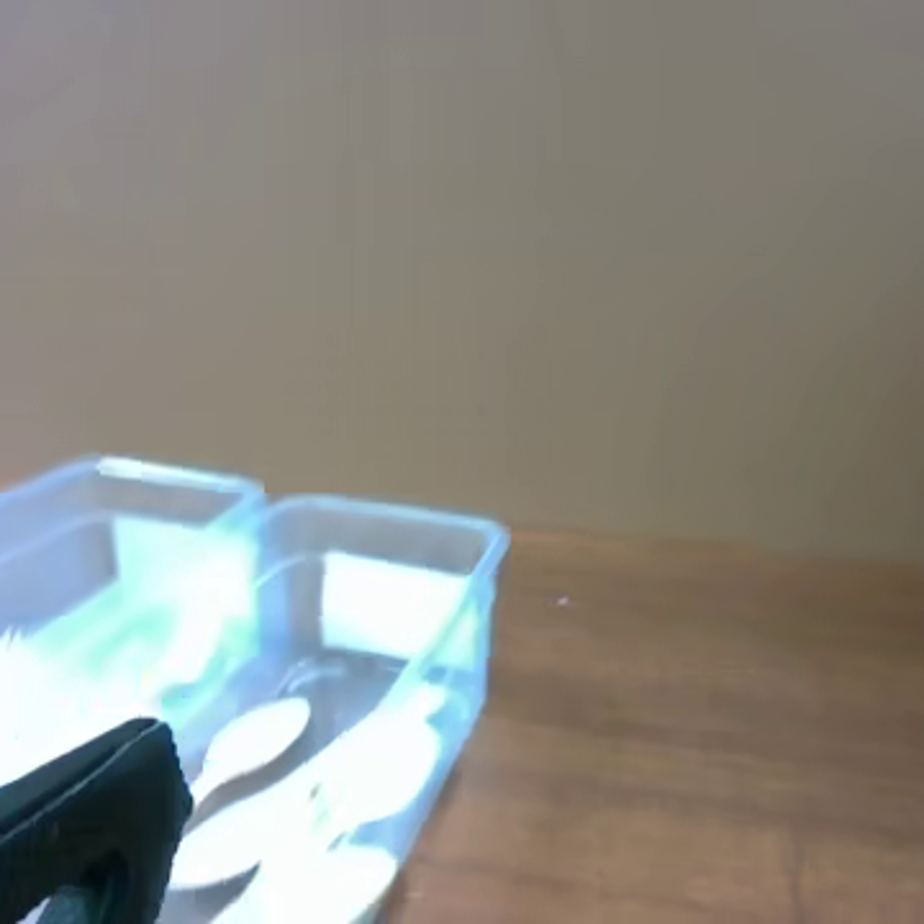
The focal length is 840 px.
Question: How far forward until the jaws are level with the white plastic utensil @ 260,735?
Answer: 24.0 cm forward.

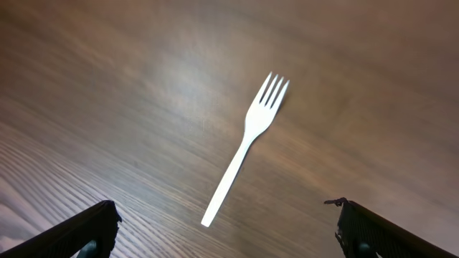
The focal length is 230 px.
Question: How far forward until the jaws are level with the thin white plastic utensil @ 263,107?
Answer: 15.9 cm forward.

